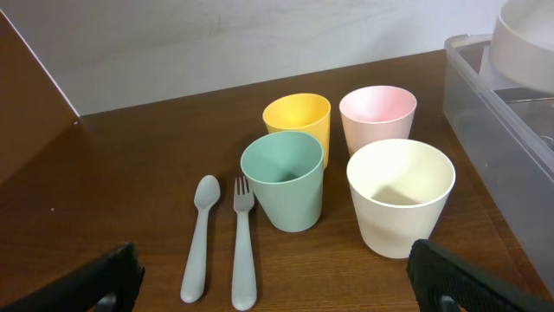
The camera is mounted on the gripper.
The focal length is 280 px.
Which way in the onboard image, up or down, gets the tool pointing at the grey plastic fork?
Down
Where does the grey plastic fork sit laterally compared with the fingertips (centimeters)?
2.9 cm left
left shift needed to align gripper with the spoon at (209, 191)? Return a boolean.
True
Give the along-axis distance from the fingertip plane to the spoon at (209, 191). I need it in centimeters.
23.0 cm
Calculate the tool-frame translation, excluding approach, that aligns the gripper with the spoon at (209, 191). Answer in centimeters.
8.7 cm left, 12.5 cm down
